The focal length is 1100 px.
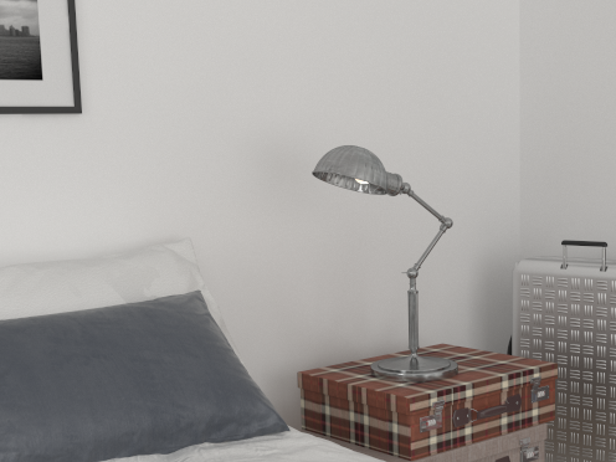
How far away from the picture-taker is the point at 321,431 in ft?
11.0

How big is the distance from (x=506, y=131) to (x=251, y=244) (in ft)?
4.16

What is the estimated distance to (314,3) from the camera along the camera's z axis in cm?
366

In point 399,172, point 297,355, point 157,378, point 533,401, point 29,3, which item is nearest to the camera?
point 157,378

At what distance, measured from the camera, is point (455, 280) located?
13.6 feet

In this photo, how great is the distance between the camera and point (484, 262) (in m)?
4.24

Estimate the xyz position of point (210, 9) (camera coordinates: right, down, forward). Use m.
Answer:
(-0.29, -0.67, 3.42)

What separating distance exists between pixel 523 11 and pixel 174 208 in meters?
1.71

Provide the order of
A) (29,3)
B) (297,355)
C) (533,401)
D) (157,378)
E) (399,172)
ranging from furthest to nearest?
(399,172), (297,355), (533,401), (29,3), (157,378)

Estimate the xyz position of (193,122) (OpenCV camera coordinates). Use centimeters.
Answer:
(-35, -33, 339)

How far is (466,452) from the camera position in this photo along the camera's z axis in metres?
3.18

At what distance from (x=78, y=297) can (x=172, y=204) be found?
611mm

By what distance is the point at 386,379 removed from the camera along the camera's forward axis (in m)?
3.26

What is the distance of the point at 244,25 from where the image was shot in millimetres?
3494

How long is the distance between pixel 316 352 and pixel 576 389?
93cm

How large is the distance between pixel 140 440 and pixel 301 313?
124 centimetres

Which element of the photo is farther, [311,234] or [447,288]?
[447,288]

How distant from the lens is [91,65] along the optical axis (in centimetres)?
318

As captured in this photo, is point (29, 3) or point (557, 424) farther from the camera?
point (557, 424)

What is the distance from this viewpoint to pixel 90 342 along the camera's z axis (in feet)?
8.53

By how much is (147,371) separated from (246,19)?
135cm

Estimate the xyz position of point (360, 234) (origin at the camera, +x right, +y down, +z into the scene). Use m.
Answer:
(0.18, 0.01, 3.83)

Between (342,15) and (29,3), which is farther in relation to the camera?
(342,15)
